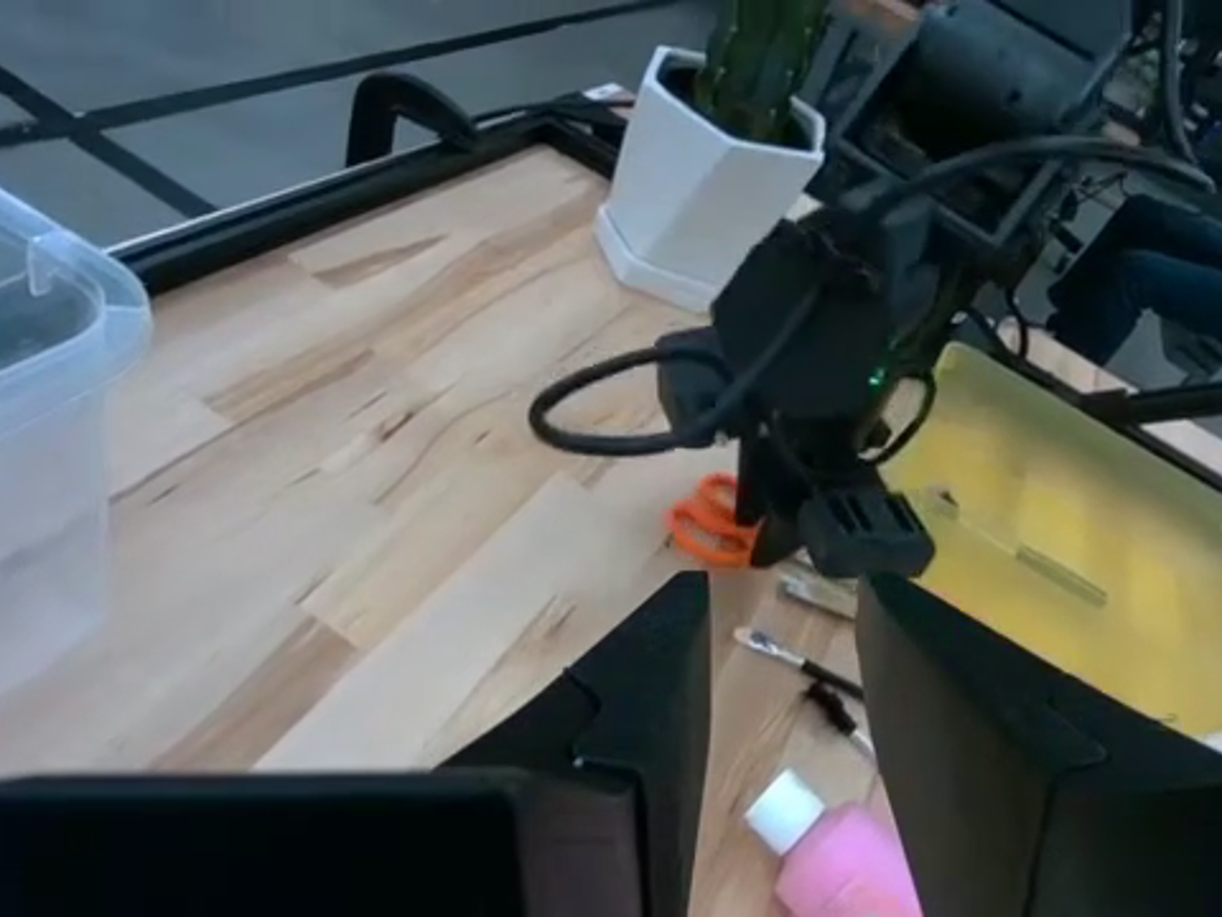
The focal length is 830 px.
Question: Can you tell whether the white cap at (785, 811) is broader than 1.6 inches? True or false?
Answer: false

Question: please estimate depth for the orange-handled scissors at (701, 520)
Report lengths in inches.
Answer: 18.1

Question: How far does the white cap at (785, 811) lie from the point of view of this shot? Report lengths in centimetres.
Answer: 33.1

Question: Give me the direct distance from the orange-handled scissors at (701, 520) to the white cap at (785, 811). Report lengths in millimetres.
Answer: 172

